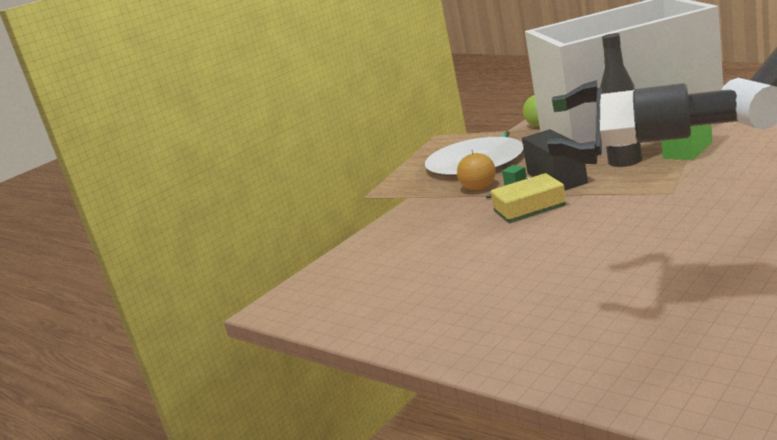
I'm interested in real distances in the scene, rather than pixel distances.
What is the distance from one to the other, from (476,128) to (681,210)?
111.47 inches

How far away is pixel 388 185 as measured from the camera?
1.638m

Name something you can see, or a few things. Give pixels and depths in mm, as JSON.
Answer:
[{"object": "plate", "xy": [484, 145], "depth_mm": 1706}, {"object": "cube", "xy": [513, 174], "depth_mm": 1469}]

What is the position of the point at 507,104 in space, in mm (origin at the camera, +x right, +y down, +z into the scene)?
(627, -607, 4315)

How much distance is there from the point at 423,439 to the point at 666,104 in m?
1.188

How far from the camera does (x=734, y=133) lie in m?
1.493

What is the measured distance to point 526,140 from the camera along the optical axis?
1483mm

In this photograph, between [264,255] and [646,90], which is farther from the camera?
[264,255]

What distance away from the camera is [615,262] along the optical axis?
115.0cm

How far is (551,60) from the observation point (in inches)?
59.80

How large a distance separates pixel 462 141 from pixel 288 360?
0.599m

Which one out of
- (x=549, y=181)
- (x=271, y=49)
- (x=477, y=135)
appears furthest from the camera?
(x=477, y=135)

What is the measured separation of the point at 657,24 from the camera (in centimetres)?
146.4

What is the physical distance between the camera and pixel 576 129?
1511mm

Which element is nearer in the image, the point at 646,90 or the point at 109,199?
the point at 646,90

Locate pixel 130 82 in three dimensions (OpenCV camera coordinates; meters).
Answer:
(-0.445, -0.238, 1.410)

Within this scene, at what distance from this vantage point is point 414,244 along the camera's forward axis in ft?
4.444

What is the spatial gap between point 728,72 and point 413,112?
259.9 centimetres
